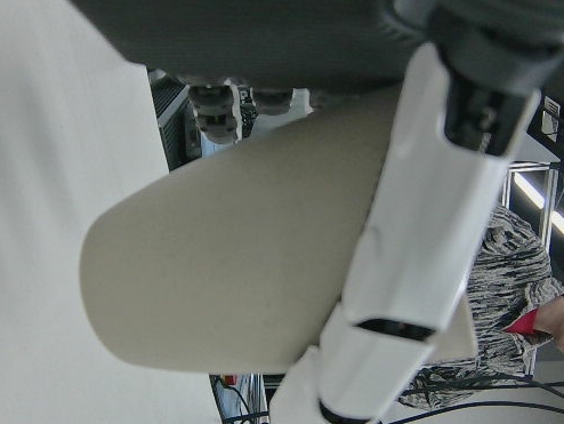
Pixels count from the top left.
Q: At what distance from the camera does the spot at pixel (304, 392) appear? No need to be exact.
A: 0.11 m
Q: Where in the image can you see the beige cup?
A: (225, 257)
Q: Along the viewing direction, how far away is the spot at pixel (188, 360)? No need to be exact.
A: 0.13 m
